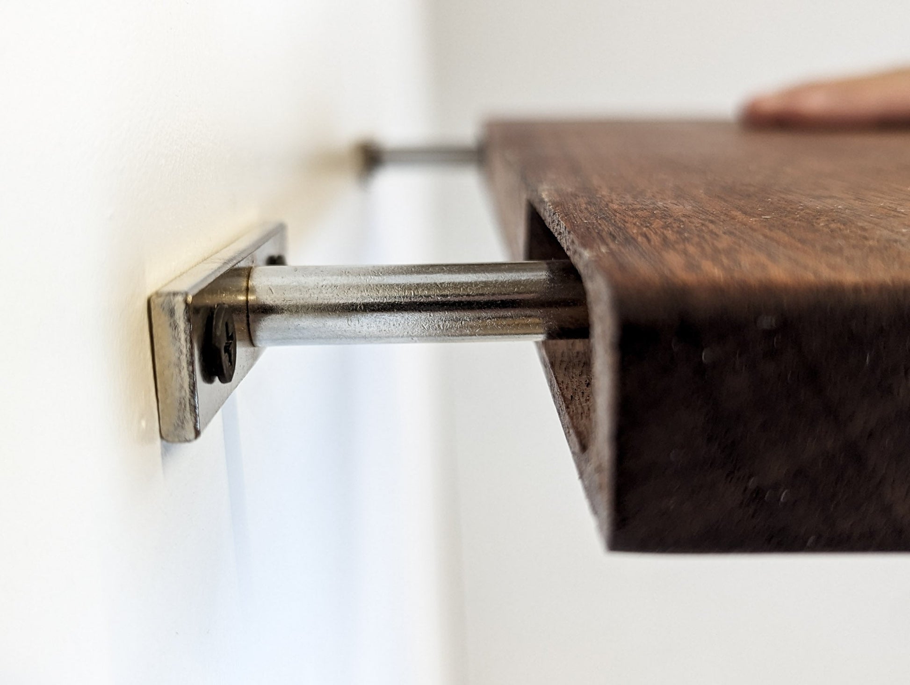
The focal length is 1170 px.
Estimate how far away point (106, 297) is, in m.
0.152
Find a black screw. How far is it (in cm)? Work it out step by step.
Position in the image: (219, 345)
Endpoints: (219, 379), (220, 305)
Span in the image = √((220 − 219)² + (379 − 305)²) = 74 px
Real span ≈ 1.1 cm
Depth = focal length × real span / span in the image = 1170 × 1.1 / 74 = 17.4 cm
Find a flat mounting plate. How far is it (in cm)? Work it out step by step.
Position in the image: (190, 325)
Endpoints: (163, 437), (265, 225)
Span in the image = √((265 − 163)² + (437 − 225)²) = 235 px
Real span ≈ 3.4 cm
Depth = focal length × real span / span in the image = 1170 × 3.4 / 235 = 16.9 cm
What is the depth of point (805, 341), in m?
0.128
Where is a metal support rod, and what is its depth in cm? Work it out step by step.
Position in the image: (416, 304)
Endpoints: (249, 306), (582, 301)
Span in the image = √((582 − 249)² + (306 − 301)²) = 333 px
Real span ≈ 5.0 cm
Depth = focal length × real span / span in the image = 1170 × 5.0 / 333 = 17.6 cm
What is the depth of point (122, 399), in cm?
15.6
